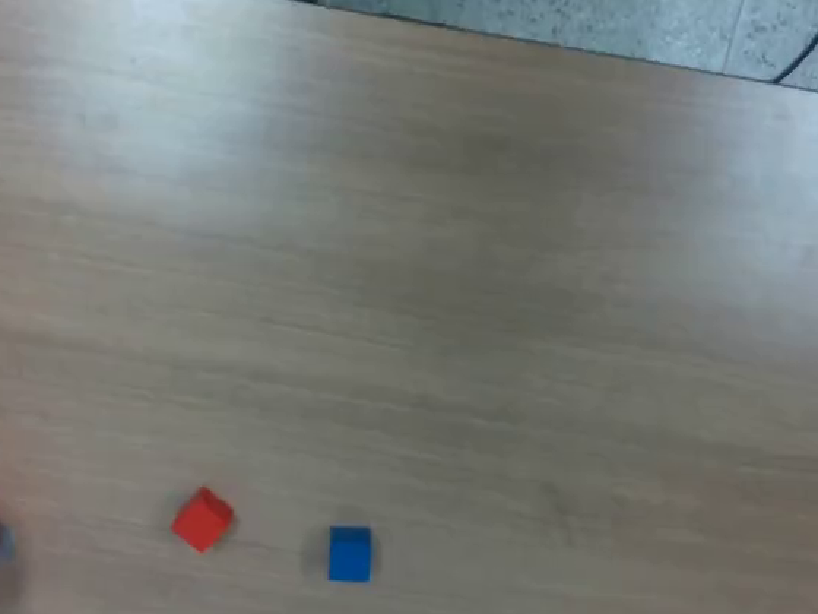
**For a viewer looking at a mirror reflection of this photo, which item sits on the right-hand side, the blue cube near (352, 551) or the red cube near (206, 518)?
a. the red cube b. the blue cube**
a

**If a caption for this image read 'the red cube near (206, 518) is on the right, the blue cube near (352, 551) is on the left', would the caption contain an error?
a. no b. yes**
b

